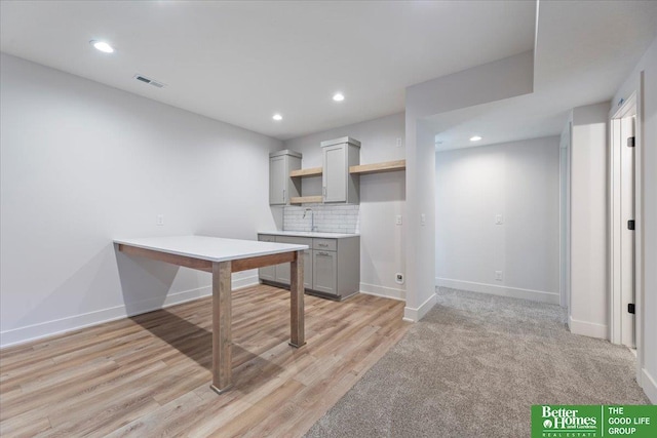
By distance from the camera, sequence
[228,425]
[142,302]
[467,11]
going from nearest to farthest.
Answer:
[228,425] < [467,11] < [142,302]

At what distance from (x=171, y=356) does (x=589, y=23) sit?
359 cm

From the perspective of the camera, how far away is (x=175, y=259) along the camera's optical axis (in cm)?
229

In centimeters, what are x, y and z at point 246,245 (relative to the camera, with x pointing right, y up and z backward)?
(-72, -23, -247)

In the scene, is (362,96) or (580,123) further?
(362,96)

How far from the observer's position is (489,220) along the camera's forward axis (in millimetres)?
4094

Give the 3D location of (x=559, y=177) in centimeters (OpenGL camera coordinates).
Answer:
(288, 51, -349)

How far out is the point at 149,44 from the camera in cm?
235

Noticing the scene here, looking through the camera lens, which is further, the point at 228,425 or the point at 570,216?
the point at 570,216

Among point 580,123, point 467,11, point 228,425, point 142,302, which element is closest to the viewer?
point 228,425

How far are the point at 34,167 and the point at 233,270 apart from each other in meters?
2.36

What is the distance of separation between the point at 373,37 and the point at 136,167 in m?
2.97

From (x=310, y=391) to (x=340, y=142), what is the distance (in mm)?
3160

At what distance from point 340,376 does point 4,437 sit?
1859 millimetres

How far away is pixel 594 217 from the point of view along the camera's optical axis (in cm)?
262

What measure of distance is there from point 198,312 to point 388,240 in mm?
2627

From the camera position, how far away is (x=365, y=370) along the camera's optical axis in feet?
6.83

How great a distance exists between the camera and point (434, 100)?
2889mm

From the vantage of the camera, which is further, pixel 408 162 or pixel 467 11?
pixel 408 162

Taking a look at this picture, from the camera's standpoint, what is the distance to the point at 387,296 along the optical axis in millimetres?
3967

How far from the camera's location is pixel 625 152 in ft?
8.01

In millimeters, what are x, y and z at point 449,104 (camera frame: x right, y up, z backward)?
(1201, 1145, -2797)

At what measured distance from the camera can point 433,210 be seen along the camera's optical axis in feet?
11.8
